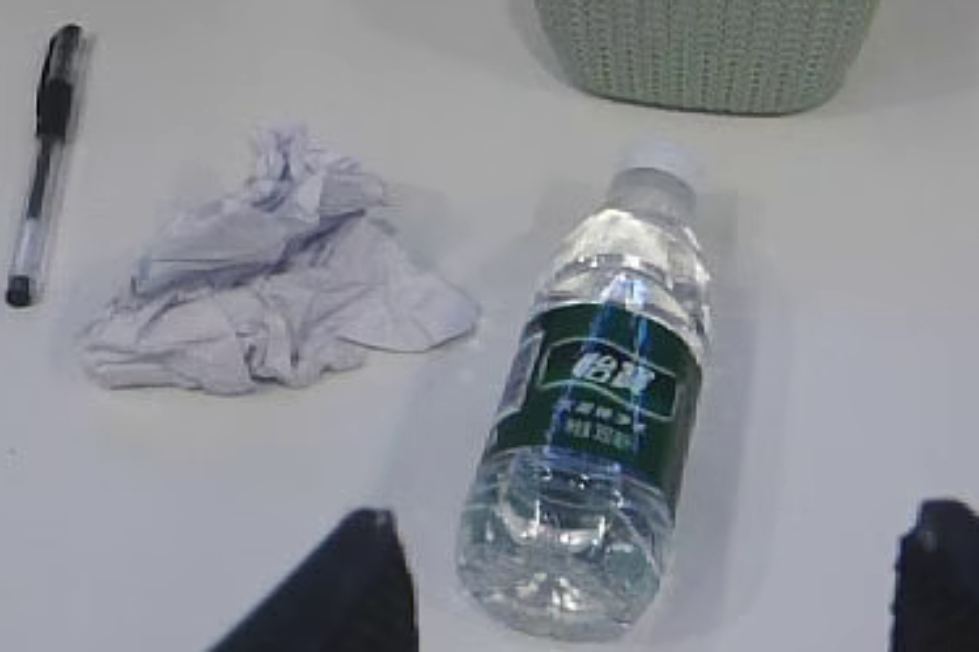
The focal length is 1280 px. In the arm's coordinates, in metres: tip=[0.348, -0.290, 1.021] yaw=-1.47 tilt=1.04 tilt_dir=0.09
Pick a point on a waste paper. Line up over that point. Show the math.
Waste paper: pixel (268, 297)
Where the gripper would land: below the image
Gap right in the image ≈ -0.114 m
Gap up in the image ≈ 0.193 m
Image right, in the arm's axes = (cos(yaw), sin(yaw)) = (cos(-1.47), sin(-1.47)) = (0.101, -0.995)
Image up, in the arm's axes = (-sin(yaw), cos(yaw)) = (0.995, 0.101)
Move = gap right × image right + gap up × image up = -0.114 × (0.101, -0.995) + 0.193 × (0.995, 0.101) = (0.181, 0.133) m
Target = tip + move = (0.348, -0.290) + (0.181, 0.133) = (0.529, -0.157) m
Length of the move = √(0.181² + 0.133²) = 0.225 m
Lined up to begin with (within 0.02 m)? 0.225 ≥ 0.02, so no
